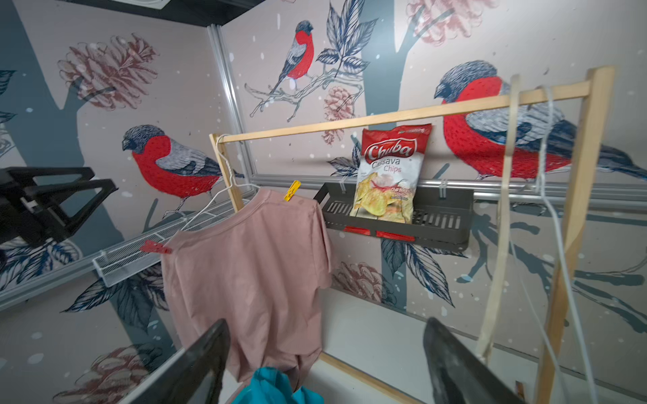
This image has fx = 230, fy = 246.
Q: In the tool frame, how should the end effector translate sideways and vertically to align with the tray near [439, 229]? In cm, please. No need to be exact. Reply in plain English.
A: You'd move 23 centimetres to the right and 16 centimetres down.
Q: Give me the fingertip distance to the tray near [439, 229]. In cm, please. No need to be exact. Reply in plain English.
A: approx 42 centimetres
